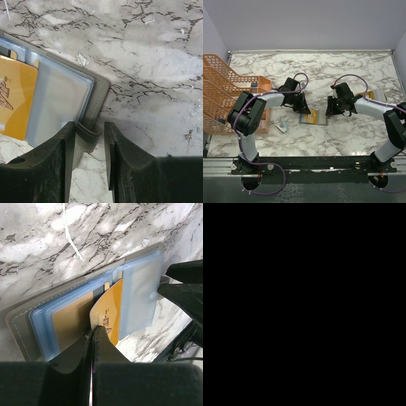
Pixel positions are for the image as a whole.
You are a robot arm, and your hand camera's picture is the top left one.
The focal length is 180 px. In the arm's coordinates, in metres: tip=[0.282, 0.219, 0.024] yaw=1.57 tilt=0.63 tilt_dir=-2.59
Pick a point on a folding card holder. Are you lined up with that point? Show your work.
Folding card holder: pixel (62, 99)
Spot straight below the gripper: (94, 120)
Gap right in the image ≈ -0.029 m
Gap up in the image ≈ 0.016 m
Image right, in the arm's axes = (cos(yaw), sin(yaw)) = (cos(1.57), sin(1.57)) = (0.001, 1.000)
Image up, in the arm's axes = (-sin(yaw), cos(yaw)) = (-1.000, 0.001)
Move = gap right × image right + gap up × image up = -0.029 × (0.001, 1.000) + 0.016 × (-1.000, 0.001) = (-0.016, -0.029) m
New position = tip + move = (0.282, 0.219) + (-0.016, -0.029) = (0.266, 0.190) m
Length of the move = √((-0.016)² + (-0.029)²) = 0.033 m
Lined up (within 0.02 m)? 0.033 ≥ 0.02, so no
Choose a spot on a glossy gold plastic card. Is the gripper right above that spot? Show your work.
Glossy gold plastic card: pixel (4, 99)
Spot straight below the gripper: (94, 120)
Gap right in the image ≈ -0.087 m
Gap up in the image ≈ 0.013 m
Image right, in the arm's axes = (cos(yaw), sin(yaw)) = (cos(1.57), sin(1.57)) = (0.001, 1.000)
Image up, in the arm's axes = (-sin(yaw), cos(yaw)) = (-1.000, 0.001)
Move = gap right × image right + gap up × image up = -0.087 × (0.001, 1.000) + 0.013 × (-1.000, 0.001) = (-0.013, -0.087) m
New position = tip + move = (0.282, 0.219) + (-0.013, -0.087) = (0.269, 0.132) m
Length of the move = √((-0.013)² + (-0.087)²) = 0.088 m
Lined up (within 0.02 m)? 0.088 ≥ 0.02, so no
